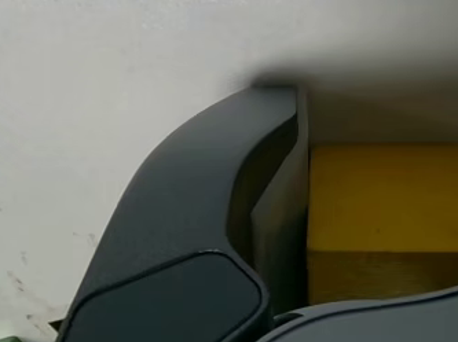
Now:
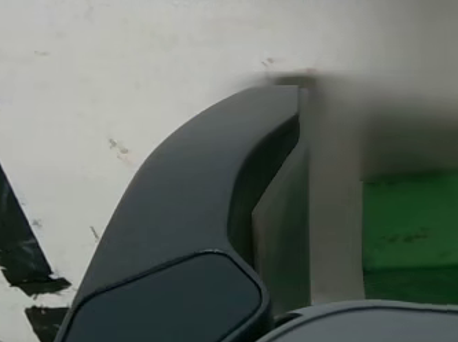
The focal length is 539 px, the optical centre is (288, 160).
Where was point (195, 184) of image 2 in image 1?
on the gripper
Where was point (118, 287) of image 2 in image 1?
on the gripper
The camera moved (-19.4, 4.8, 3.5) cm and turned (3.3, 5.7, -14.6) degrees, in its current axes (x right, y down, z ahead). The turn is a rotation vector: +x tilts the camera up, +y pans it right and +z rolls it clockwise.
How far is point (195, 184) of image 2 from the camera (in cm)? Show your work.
Same point in image 1: it moves with the camera, so can't triangulate
Estimated depth ≈ 8.8 cm
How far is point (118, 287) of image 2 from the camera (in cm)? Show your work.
Same point in image 1: it moves with the camera, so can't triangulate
Estimated depth ≈ 7.2 cm
